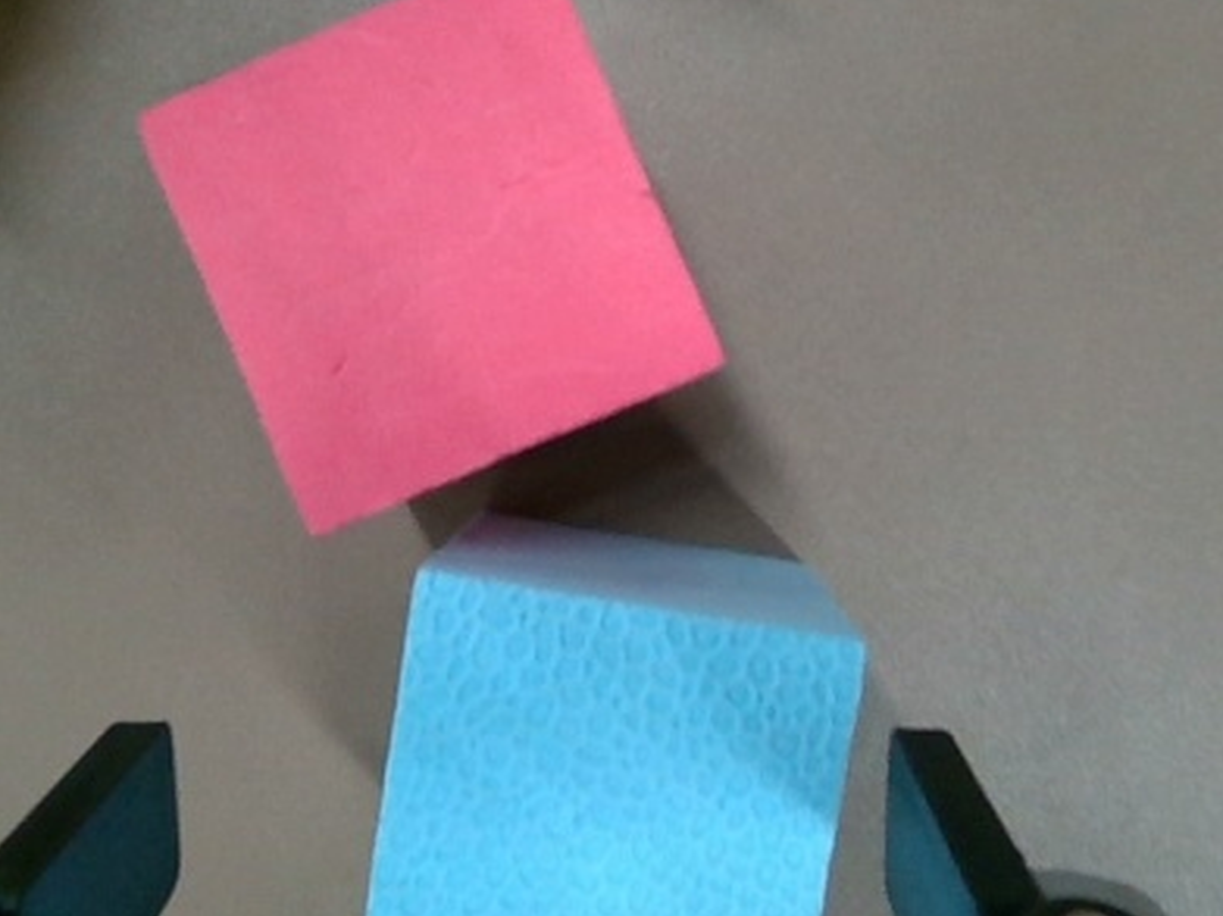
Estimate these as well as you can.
Input: To drag a selection box from the center of the blue block at (x=620, y=708) to the center of the red block at (x=426, y=232) in top-origin pixel coordinates, would the y displacement be positive or negative?
Output: negative
Input: For a person standing opposite the camera and facing it, which side of the blue block at (x=620, y=708) is the red block at (x=426, y=232) on from their point of view, left or right?
Output: right
Input: If the red block at (x=426, y=232) and the blue block at (x=620, y=708) swapped places, which one would move leftward in the picture, the red block at (x=426, y=232) or the blue block at (x=620, y=708)?
Output: the blue block
